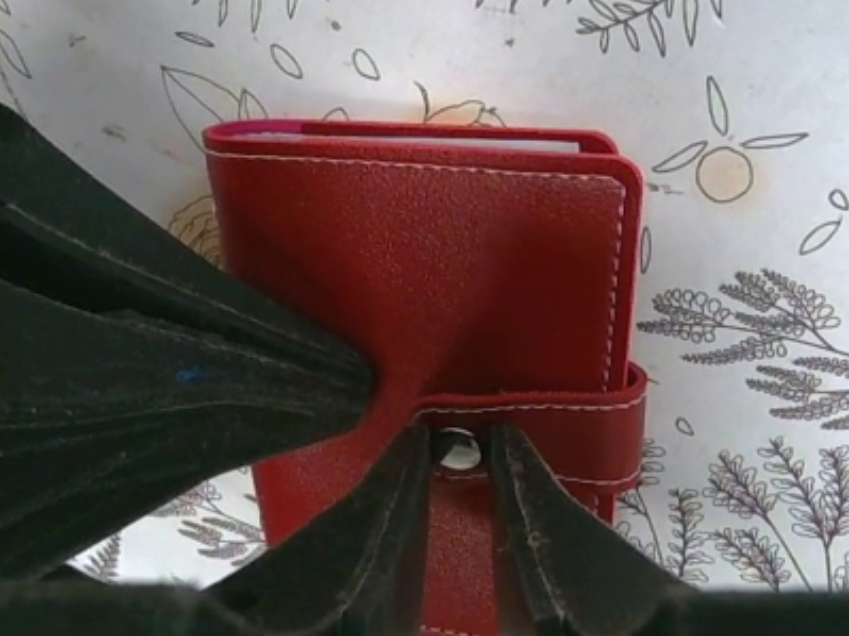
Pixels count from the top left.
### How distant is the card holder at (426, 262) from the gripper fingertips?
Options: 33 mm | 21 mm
33 mm

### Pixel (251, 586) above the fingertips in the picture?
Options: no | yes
no

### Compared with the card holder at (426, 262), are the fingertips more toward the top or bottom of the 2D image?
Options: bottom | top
bottom

